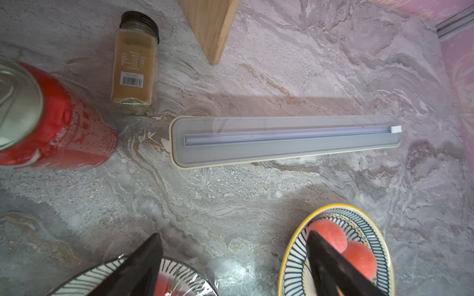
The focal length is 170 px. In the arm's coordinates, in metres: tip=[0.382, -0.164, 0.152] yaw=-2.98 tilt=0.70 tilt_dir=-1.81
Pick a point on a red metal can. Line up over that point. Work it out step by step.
Red metal can: pixel (55, 133)
Going straight down, the gripper lands at: (202, 202)
Error right in the image ≈ -0.108 m
Error up in the image ≈ 0.059 m
Image right, in the arm's axes = (cos(yaw), sin(yaw)) = (cos(-2.98), sin(-2.98)) = (-0.987, -0.161)
Image up, in the arm's axes = (-sin(yaw), cos(yaw)) = (0.161, -0.987)
Move = error right × image right + error up × image up = -0.108 × (-0.987, -0.161) + 0.059 × (0.161, -0.987) = (0.116, -0.041) m
New position = tip + move = (0.382, -0.164) + (0.116, -0.041) = (0.498, -0.205) m
Distance to move = √(0.116² + (-0.041)²) = 0.123 m
Lined up to begin with (within 0.02 m)? 0.123 ≥ 0.02, so no
